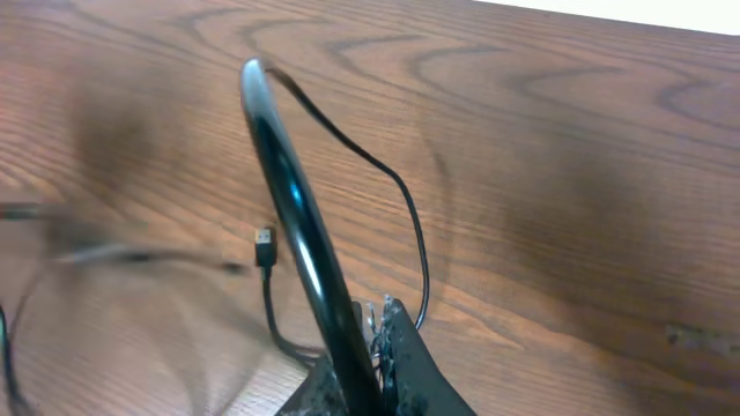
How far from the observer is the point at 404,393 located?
0.212ft

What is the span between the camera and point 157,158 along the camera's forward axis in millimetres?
388

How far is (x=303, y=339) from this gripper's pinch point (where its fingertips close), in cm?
23.0

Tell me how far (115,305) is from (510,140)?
0.393 meters

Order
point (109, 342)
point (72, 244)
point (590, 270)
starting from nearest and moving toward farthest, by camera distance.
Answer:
point (590, 270) → point (109, 342) → point (72, 244)

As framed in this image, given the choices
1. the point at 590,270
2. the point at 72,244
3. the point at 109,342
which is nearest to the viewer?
the point at 590,270

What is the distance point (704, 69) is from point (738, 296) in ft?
0.722

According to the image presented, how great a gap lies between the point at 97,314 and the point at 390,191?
11.25 inches

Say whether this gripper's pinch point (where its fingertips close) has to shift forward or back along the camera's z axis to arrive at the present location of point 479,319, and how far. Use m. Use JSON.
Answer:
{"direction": "forward", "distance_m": 0.203}

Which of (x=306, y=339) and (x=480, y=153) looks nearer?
(x=306, y=339)

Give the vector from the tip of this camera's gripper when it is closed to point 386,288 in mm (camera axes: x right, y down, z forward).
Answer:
(17, 34, 220)

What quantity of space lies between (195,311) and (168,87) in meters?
0.258

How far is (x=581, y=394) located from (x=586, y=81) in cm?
28.6

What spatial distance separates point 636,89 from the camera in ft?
1.181

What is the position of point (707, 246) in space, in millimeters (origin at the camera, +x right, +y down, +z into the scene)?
(275, 33, 300)

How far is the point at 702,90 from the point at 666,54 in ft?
0.163

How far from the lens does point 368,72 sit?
0.400 meters

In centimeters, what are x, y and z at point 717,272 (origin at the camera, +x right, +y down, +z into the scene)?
(27.6, 5.2, 29.2)

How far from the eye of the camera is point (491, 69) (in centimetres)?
38.6

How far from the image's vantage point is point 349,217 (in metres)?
0.341

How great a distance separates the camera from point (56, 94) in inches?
17.22

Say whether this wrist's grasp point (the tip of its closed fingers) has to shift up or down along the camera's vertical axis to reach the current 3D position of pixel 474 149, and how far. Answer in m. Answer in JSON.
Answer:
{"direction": "up", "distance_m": 0.088}

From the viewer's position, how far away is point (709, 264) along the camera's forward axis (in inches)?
11.60

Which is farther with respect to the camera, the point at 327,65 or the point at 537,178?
the point at 327,65

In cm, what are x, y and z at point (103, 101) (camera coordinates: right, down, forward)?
(-30.1, -12.0, 42.6)

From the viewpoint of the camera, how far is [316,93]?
0.397 metres
